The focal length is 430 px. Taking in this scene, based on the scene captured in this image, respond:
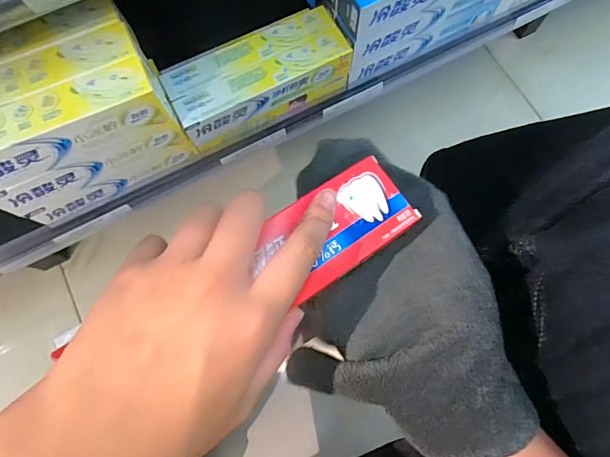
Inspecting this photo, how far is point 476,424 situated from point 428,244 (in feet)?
0.309

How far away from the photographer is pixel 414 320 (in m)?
0.227

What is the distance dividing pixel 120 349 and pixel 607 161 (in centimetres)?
25.1

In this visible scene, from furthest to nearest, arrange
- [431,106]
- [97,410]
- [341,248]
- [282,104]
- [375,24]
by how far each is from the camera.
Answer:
[431,106]
[282,104]
[375,24]
[341,248]
[97,410]

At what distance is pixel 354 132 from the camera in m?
0.811

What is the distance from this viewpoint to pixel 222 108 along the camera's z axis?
44.1 centimetres

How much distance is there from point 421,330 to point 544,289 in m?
0.087

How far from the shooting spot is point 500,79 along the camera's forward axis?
739 mm

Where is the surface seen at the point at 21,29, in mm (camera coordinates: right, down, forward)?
(-247, -175, 373)

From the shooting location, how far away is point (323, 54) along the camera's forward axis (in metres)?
0.447

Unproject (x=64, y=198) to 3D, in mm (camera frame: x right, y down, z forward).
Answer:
(-254, -34, 465)

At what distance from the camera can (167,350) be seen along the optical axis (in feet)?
0.568

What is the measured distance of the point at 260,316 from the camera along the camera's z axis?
0.185 metres

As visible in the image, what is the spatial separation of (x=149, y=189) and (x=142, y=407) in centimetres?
40.9

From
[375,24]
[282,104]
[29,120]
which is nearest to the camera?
[29,120]

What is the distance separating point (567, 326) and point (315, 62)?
1.123ft

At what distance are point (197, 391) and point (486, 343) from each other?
0.140 metres

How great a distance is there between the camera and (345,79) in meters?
0.513

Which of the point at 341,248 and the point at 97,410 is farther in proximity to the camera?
the point at 341,248

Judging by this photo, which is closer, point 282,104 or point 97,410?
point 97,410

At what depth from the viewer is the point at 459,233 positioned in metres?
0.248

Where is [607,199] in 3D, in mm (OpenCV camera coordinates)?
(156, -15, 211)

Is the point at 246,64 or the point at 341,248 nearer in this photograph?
the point at 341,248
